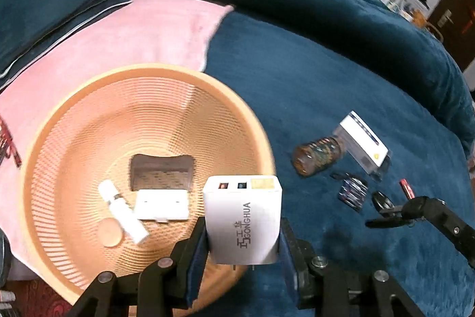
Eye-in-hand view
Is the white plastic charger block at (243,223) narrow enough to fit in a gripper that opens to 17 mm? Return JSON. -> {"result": false}
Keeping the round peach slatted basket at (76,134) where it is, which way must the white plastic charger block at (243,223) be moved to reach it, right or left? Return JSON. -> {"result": "left"}
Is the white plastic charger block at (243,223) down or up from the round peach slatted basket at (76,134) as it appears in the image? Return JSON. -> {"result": "down"}
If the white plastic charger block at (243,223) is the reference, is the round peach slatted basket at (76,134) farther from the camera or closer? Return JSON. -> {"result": "farther"}
